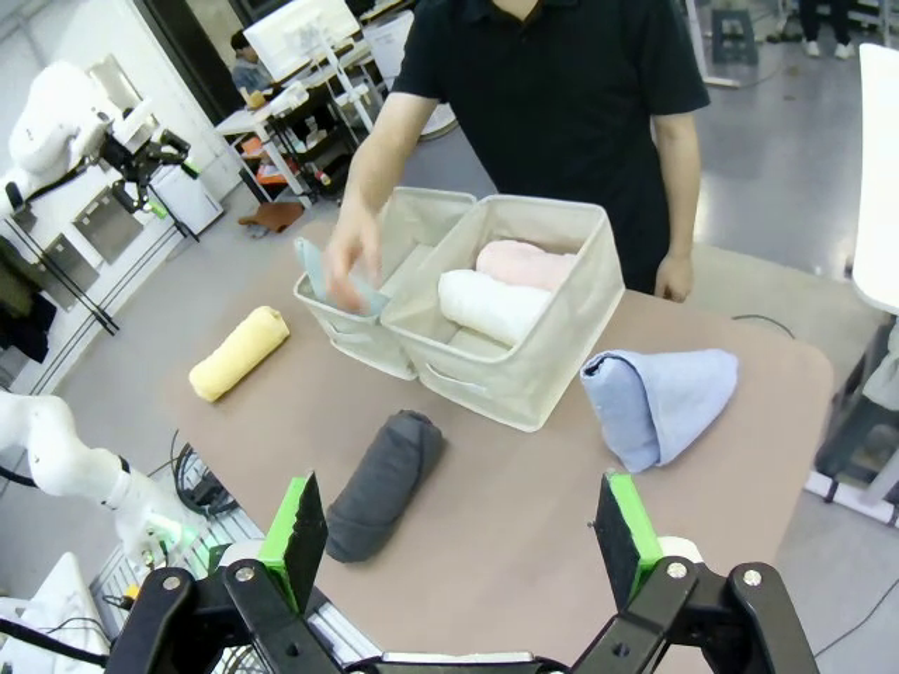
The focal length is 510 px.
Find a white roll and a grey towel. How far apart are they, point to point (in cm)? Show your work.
White roll: pixel (500, 309), depth ≈ 66.4 cm
Grey towel: pixel (401, 457), depth ≈ 61.7 cm
Difference in the image plane ≈ 22.4 cm
Depth difference = 66.4 − 61.7 = 4.7 cm
Total distance = √(difference in the image plane² + depth difference²) = √(22.4² + 4.7²) = 22.9 cm
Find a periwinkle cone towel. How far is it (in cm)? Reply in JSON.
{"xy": [656, 400], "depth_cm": 47.2}
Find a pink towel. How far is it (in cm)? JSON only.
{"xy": [516, 263], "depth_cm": 74.1}
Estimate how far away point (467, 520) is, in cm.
60.2
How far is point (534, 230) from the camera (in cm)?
75.2
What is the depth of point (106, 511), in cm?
222.5
